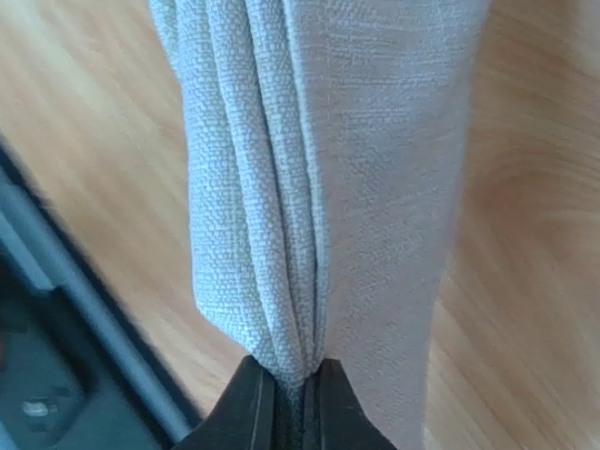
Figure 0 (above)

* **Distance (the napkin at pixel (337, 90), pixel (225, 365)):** 18 cm
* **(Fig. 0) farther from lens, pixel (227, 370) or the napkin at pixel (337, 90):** Pixel (227, 370)
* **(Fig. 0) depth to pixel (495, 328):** 21 cm
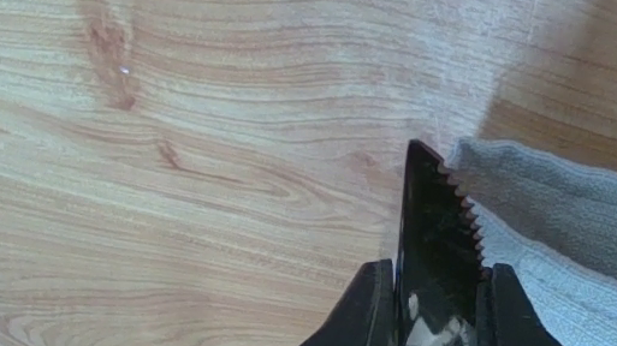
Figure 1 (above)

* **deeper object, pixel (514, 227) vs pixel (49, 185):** Pixel (49, 185)
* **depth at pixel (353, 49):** 19 cm
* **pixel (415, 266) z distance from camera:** 13 cm
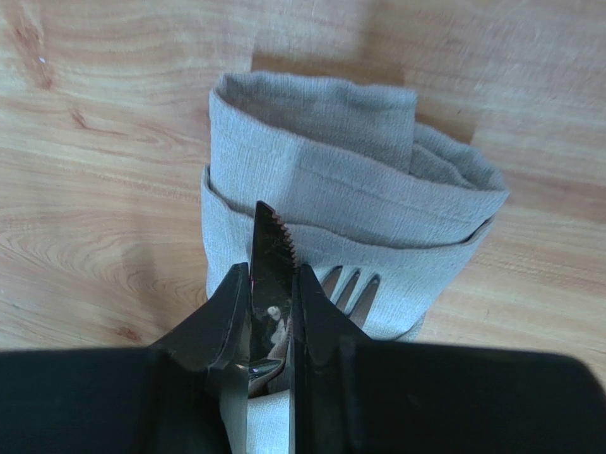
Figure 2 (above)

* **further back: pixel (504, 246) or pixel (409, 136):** Pixel (504, 246)
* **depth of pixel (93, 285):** 23 cm
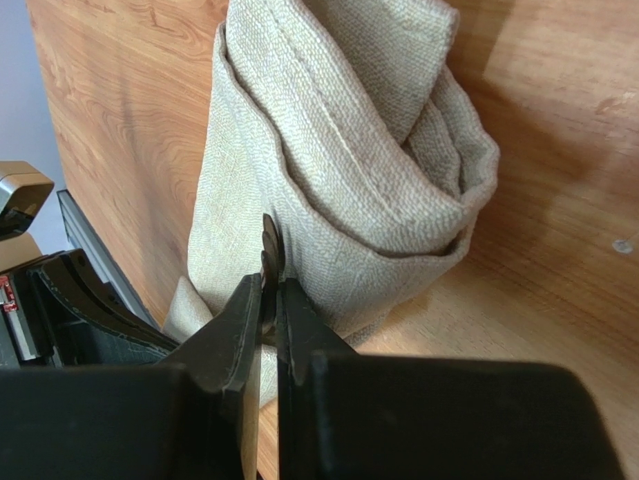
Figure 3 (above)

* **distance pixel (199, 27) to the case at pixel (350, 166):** 12 cm
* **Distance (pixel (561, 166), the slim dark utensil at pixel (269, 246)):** 7 cm
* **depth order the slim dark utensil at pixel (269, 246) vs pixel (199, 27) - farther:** Pixel (199, 27)
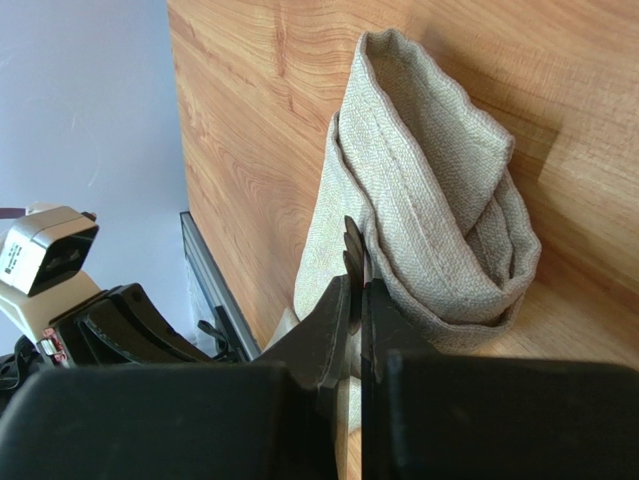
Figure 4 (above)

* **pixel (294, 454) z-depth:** 5 cm
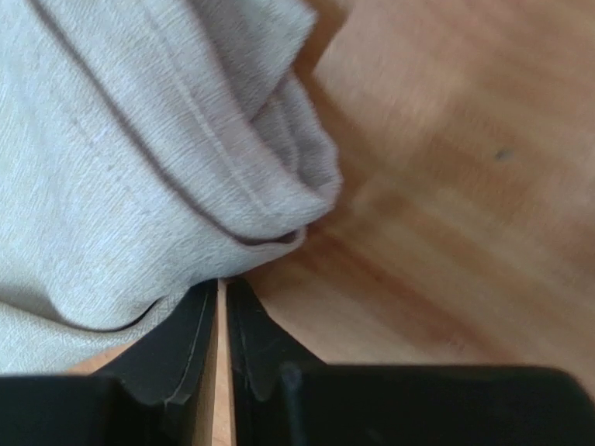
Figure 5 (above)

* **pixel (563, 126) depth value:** 11 cm
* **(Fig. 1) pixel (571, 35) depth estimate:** 17 cm
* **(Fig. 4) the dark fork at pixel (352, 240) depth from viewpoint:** 13 cm
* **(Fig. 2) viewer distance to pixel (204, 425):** 6 cm
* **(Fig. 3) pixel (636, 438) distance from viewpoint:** 10 cm
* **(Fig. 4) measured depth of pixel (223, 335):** 54 cm
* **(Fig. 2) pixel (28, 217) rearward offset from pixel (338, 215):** 6 cm
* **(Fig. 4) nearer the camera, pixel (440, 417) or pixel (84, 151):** Pixel (440, 417)
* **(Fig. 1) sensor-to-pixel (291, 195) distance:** 22 cm
